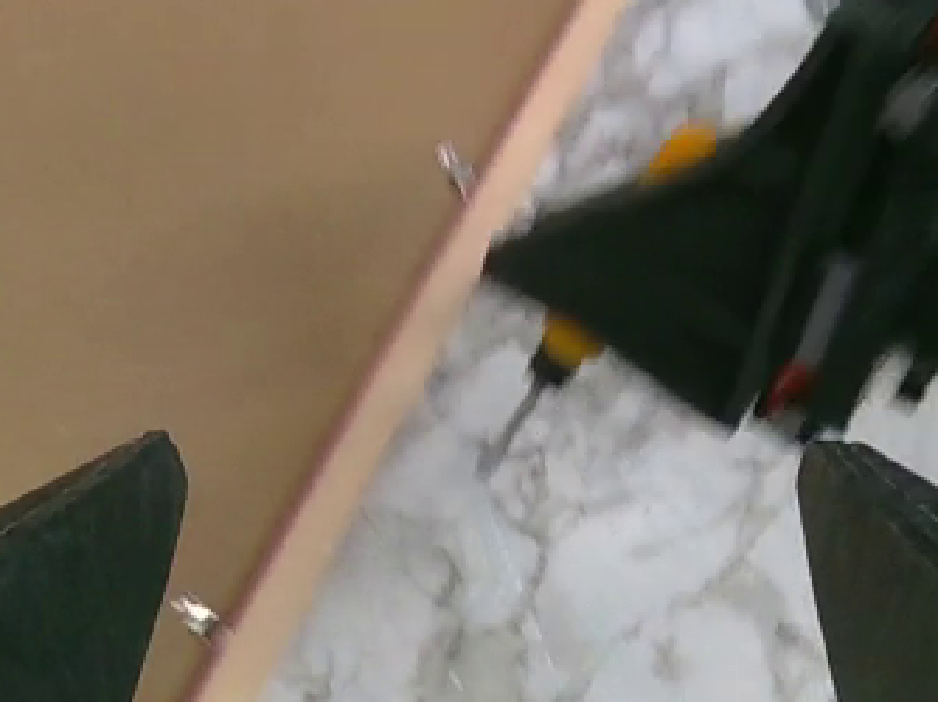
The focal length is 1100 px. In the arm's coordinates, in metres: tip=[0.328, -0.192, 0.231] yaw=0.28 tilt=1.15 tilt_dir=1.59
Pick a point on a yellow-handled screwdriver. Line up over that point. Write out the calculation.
Yellow-handled screwdriver: pixel (565, 349)
Where the gripper would land: (175, 523)
Error right in the picture ≈ 0.084 m
Error up in the picture ≈ 0.046 m
Picture right, in the arm's axes = (cos(yaw), sin(yaw)) = (cos(0.28), sin(0.28)) = (0.961, 0.276)
Picture up, in the arm's axes = (-sin(yaw), cos(yaw)) = (-0.276, 0.961)
Move = error right × picture right + error up × picture up = 0.084 × (0.961, 0.276) + 0.046 × (-0.276, 0.961) = (0.068, 0.067) m
Target = tip + move = (0.328, -0.192) + (0.068, 0.067) = (0.396, -0.125) m
Distance to move = √(0.068² + 0.067²) = 0.095 m
Lined up to begin with (within 0.02 m)? 0.095 ≥ 0.02, so no
